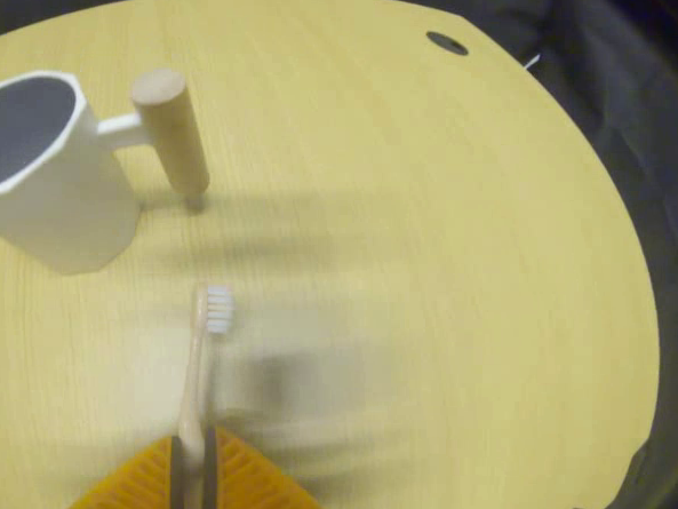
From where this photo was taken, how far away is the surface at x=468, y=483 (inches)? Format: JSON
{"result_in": 7.0}
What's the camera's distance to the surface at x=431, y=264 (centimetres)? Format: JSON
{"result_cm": 22.1}
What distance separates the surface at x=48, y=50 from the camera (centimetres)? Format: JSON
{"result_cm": 24.8}
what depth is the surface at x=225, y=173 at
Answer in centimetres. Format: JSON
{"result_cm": 20.8}
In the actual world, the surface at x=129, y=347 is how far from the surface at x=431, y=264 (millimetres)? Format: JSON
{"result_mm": 173}
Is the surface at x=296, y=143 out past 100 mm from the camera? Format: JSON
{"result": true}
